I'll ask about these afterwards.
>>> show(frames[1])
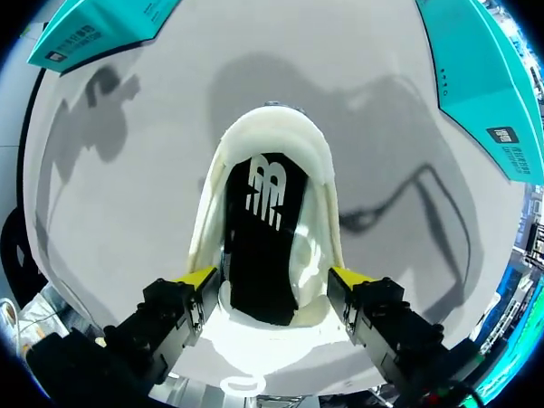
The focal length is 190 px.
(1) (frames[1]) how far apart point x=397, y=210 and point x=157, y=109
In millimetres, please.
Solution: 303 mm
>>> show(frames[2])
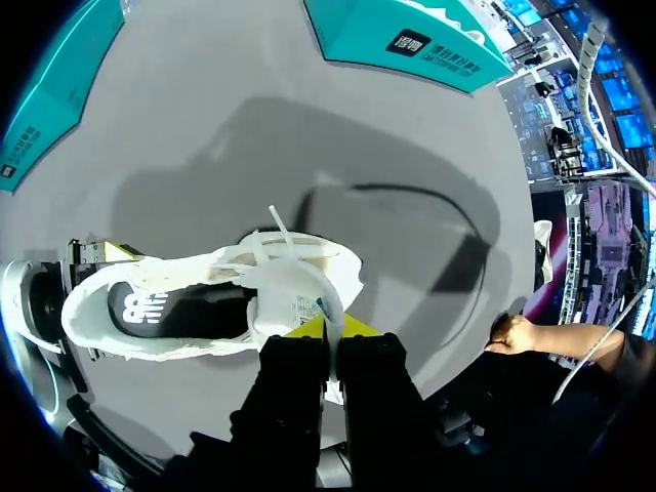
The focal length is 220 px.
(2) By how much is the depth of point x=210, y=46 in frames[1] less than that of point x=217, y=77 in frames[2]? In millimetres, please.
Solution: 34 mm
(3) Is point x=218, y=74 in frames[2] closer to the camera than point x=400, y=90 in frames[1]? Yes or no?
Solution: no
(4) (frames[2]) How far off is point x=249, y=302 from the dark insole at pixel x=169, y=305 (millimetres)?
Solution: 96 mm
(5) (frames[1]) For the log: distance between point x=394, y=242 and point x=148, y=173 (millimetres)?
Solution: 301 mm
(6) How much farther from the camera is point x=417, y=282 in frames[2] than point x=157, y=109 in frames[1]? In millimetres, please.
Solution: 112 mm
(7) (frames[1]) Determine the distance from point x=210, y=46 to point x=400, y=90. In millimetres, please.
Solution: 234 mm
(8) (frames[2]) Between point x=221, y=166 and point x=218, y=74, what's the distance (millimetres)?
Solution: 138 mm
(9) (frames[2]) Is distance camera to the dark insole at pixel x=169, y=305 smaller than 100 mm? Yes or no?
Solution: no
